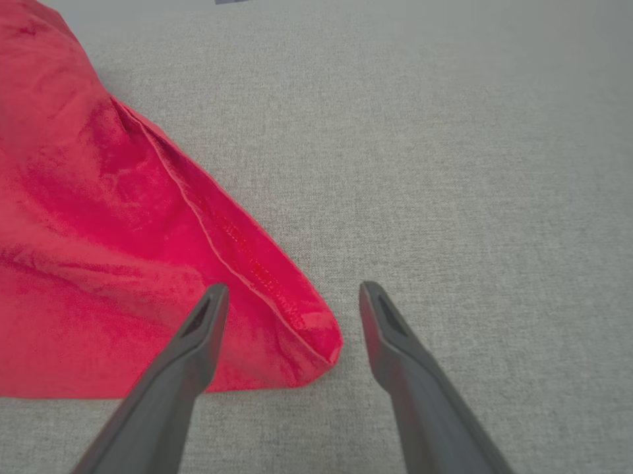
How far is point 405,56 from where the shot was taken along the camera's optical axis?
23.0cm

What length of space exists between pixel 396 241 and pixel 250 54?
0.184 m

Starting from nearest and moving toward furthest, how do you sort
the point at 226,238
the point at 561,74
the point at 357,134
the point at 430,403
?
the point at 430,403
the point at 226,238
the point at 357,134
the point at 561,74

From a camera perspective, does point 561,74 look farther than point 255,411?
Yes

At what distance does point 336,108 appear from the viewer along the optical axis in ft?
0.656

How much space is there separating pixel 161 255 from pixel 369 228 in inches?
3.85

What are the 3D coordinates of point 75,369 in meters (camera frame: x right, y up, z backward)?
(-0.099, -0.055, -0.125)

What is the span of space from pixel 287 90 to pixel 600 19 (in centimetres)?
26.2

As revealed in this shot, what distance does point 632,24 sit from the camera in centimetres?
26.1

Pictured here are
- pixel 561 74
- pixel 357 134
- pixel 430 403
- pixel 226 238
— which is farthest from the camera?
pixel 561 74

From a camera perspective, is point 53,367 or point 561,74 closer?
point 53,367

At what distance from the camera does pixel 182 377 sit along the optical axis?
6.9cm

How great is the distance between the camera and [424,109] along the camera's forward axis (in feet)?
0.649

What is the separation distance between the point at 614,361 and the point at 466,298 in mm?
56

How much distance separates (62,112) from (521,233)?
0.226m

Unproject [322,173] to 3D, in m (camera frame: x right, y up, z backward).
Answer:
(0.003, 0.033, -0.174)

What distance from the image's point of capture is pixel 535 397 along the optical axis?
0.404 feet

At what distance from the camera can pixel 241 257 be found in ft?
0.455

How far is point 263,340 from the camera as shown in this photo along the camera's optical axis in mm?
125

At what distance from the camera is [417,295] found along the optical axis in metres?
0.142

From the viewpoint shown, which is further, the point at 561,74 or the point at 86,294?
the point at 561,74

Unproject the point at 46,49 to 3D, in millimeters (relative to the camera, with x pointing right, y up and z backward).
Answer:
(-143, 101, -158)

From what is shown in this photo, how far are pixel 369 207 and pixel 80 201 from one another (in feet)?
0.457
